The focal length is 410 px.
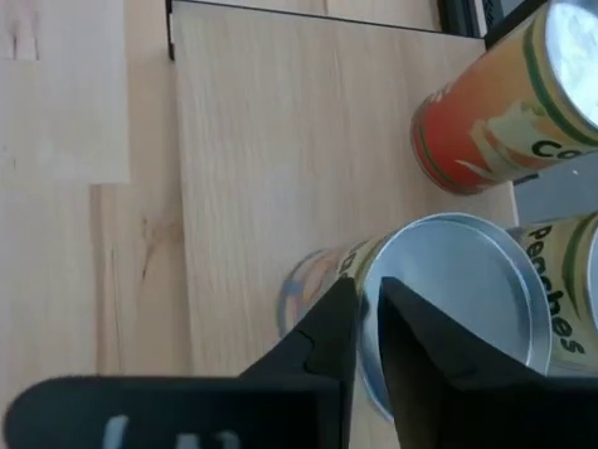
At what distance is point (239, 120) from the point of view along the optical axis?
0.206 meters

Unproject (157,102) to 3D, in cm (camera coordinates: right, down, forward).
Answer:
(-8.1, -7.0, 24.3)

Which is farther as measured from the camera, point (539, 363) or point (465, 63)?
point (465, 63)

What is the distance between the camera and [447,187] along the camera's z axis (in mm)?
228

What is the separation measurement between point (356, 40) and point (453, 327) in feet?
0.657

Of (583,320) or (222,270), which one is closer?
(583,320)

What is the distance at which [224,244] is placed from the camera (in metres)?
0.194

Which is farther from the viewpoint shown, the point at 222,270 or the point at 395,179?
the point at 395,179

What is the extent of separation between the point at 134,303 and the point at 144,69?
5.21 inches

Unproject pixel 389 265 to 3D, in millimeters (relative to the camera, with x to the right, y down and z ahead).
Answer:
(25, 11, 110)

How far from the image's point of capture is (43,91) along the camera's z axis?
22.8cm

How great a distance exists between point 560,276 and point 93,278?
215 mm

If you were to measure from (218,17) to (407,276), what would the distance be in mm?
172

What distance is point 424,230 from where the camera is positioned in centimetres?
11.6

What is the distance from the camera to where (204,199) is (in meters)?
0.195

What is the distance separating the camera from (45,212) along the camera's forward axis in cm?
21.8

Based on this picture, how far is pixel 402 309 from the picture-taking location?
0.084 meters
